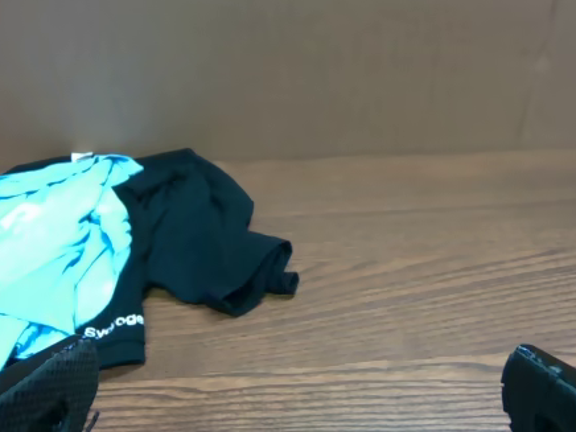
Of pixel (151,91) and pixel (546,305), the one sitting further away is pixel (151,91).
Subtracting the depth of pixel (325,402) from that of pixel (119,321) gives 1.7 in.
Looking at pixel (185,212) and pixel (547,17), what sits nearer the lens is pixel (185,212).
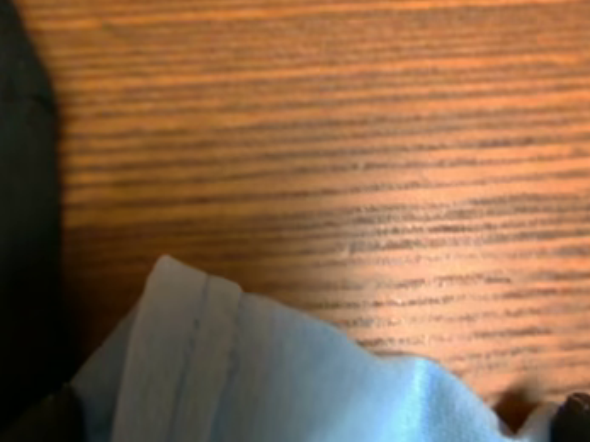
Of pixel (48,58) and pixel (286,441), the one sitting further away is pixel (48,58).
